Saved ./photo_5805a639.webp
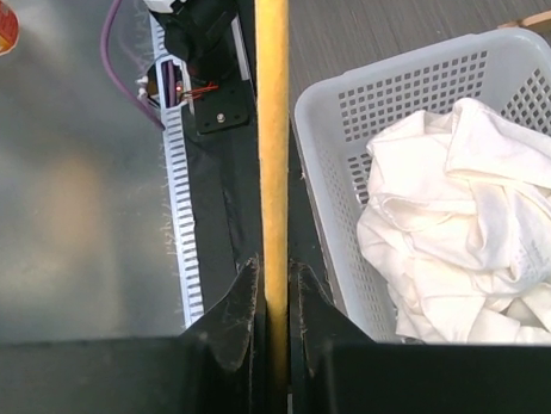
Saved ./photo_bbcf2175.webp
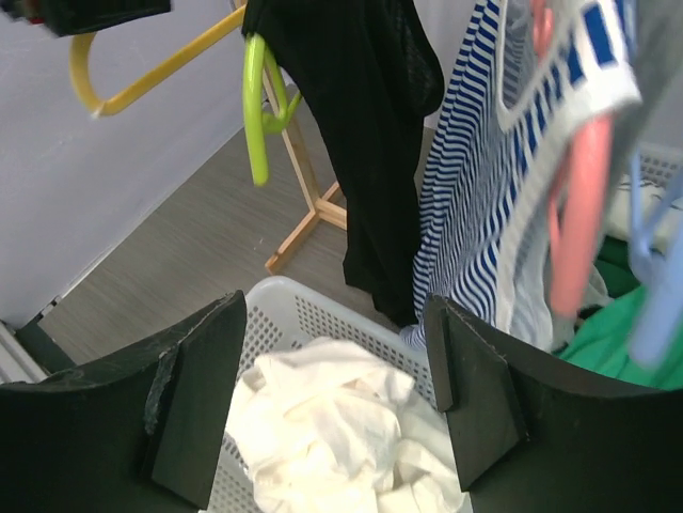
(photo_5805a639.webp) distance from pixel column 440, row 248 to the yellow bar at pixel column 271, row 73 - 36.4 centimeters
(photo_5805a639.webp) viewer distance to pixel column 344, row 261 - 42.2 centimeters
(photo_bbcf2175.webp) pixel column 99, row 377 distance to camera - 7.3 centimeters
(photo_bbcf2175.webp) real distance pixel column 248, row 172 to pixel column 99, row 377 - 79.0 centimeters
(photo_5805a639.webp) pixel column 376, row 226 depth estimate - 47.2 centimeters
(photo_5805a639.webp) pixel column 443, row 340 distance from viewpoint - 41.2 centimeters
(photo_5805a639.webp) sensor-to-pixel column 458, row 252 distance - 40.0 centimeters
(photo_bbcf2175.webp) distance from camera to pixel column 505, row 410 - 8.1 centimeters
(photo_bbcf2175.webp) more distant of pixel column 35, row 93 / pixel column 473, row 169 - Pixel column 35, row 93
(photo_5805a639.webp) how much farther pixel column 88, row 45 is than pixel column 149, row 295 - 15.4 centimeters
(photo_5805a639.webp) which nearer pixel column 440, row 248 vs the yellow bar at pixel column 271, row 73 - The yellow bar at pixel column 271, row 73
